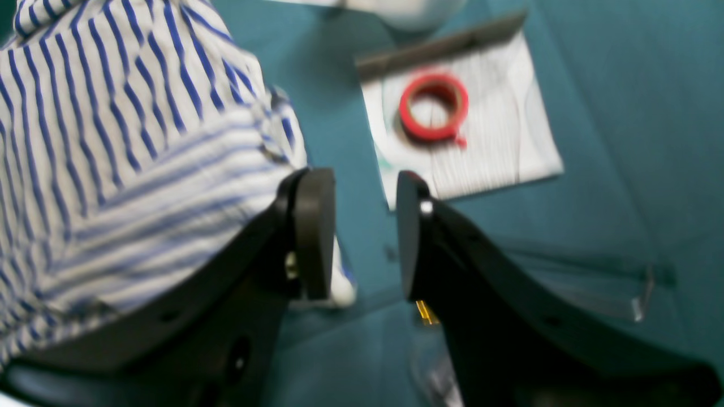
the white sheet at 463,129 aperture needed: 12 centimetres
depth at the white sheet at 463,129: 22 centimetres
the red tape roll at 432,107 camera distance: 22 centimetres
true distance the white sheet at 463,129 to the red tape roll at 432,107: 3 centimetres
